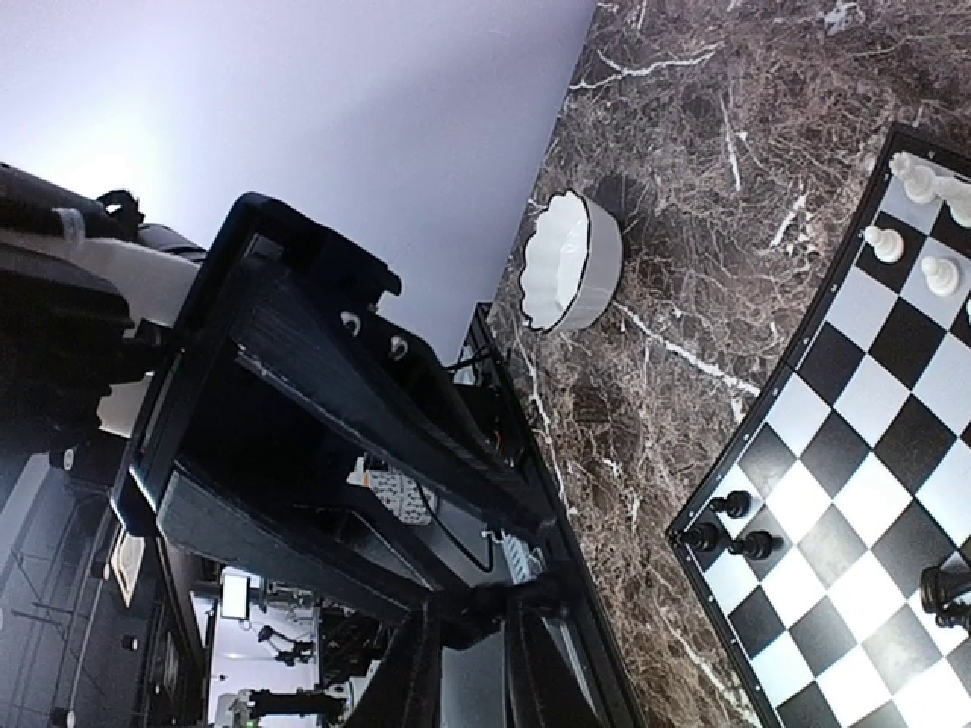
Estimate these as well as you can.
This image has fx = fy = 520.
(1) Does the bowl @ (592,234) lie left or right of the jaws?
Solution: right
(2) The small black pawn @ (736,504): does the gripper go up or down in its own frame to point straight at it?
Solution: down
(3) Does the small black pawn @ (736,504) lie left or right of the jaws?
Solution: right
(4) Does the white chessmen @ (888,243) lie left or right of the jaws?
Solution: right
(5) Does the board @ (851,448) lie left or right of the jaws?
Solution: right
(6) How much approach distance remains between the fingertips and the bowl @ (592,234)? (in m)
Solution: 0.361 m
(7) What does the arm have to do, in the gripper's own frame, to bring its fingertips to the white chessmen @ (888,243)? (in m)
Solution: right by 0.188 m, then up by 0.060 m, then forward by 0.124 m
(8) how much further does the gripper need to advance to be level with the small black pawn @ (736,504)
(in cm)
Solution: 13.5 cm
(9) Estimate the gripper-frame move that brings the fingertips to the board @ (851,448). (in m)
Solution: right by 0.177 m, then down by 0.033 m, then forward by 0.099 m
